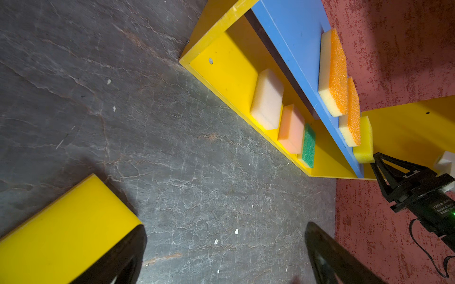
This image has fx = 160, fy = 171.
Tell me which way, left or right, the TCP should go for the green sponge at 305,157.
Right
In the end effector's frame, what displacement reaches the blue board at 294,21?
Right 8.8 centimetres / up 12.3 centimetres / forward 17.7 centimetres
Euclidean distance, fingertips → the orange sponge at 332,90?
23.0 centimetres
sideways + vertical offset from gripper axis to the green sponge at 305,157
Right 23.7 centimetres / down 16.0 centimetres
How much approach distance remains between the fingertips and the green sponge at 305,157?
33.2 centimetres
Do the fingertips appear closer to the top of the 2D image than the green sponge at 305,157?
No
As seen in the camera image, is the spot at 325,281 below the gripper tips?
Yes
